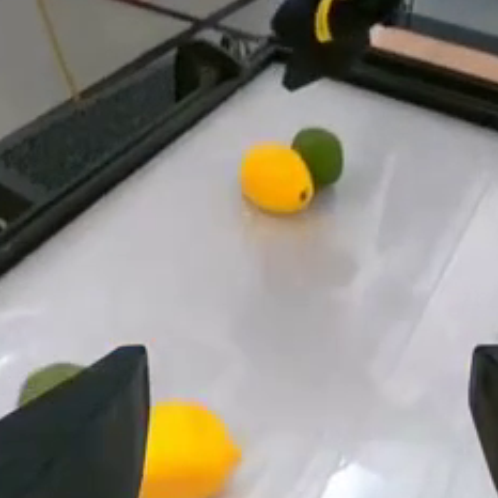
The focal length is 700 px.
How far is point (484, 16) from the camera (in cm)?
296.7
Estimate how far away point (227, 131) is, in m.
0.64
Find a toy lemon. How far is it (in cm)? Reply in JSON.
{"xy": [191, 452], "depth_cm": 34.8}
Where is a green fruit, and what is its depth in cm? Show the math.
Pixel: (315, 142)
Opposite edges: (307, 129), (336, 179)
Apparent size = sqrt((336 - 307)**2 + (179 - 129)**2) = 58 px
Real size ~ 4.8 cm
Depth = focal length * real size / apparent size = 700 * 4.8 / 58 = 57.9 cm
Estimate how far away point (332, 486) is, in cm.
38.2
